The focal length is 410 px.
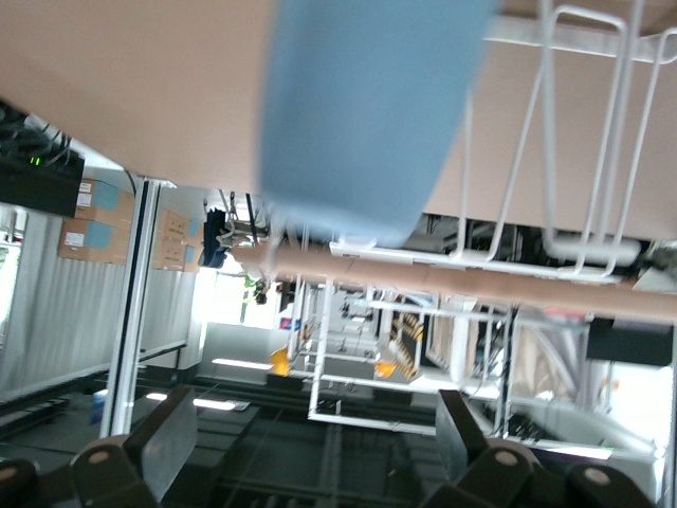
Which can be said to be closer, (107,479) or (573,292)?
(107,479)

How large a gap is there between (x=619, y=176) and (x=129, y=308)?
2.987 feet

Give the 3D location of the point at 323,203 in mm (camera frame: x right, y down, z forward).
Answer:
(-6, -18, 135)

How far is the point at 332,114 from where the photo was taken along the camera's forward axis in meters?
0.128

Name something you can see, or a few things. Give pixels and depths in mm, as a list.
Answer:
- cup (365, 111): 128 mm

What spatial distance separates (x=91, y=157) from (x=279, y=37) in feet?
2.581

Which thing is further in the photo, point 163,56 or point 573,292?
point 163,56

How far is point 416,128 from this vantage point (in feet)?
0.434

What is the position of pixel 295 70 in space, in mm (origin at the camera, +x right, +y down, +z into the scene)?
(-15, -59, 128)

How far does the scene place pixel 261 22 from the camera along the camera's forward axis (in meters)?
0.289

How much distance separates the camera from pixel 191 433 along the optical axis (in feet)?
0.486

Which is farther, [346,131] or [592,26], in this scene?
[592,26]

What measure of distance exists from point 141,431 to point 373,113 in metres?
0.118

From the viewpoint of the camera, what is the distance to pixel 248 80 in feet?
1.235

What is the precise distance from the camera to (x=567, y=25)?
25.3 cm

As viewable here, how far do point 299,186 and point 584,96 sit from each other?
314mm

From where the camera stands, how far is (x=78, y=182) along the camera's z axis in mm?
772

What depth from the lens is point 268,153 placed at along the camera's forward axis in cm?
13.5
